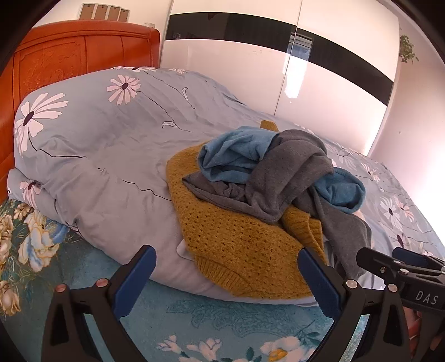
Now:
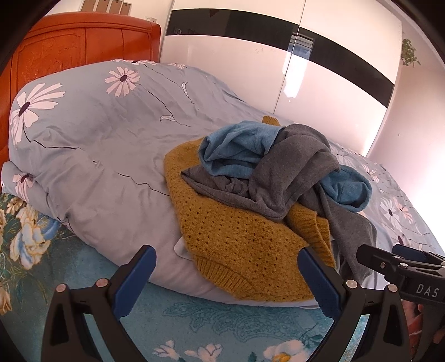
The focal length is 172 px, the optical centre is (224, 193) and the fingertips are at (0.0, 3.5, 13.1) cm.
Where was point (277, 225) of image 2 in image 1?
[271, 227]
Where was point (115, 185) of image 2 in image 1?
[120, 192]
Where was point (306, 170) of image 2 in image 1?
[300, 174]
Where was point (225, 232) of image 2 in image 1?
[222, 234]
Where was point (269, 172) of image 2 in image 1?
[264, 177]
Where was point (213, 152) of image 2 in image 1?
[211, 159]
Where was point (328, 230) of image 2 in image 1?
[321, 231]
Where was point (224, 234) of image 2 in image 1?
[222, 236]
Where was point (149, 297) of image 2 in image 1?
[153, 294]
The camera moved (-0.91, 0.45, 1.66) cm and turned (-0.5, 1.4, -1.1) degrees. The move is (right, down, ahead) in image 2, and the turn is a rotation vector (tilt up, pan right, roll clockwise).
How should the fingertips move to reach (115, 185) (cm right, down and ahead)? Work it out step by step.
Match in image 1: (120, 192)
Lens distortion: too large to triangulate
Estimated depth ≈ 23.3 cm
Right of the camera ≈ -17.2 cm
Down from the camera ≈ -1.2 cm
Offset = (right, down, depth) − fingertips = (-17.2, -1.2, 23.3) − (0.0, 3.5, 13.1) = (-17.2, -4.7, 10.2) cm
Would the fingertips close on that exact spot? no
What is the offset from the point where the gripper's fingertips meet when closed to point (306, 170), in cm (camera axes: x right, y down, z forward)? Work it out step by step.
Match in image 1: (300, 174)
Lens distortion: too large to triangulate
Estimated depth ≈ 21.8 cm
Right of the camera ≈ 11.5 cm
Down from the camera ≈ -3.3 cm
Offset = (right, down, depth) − fingertips = (11.5, -3.3, 21.8) − (0.0, 3.5, 13.1) = (11.5, -6.8, 8.7) cm
Would the fingertips close on that exact spot? no
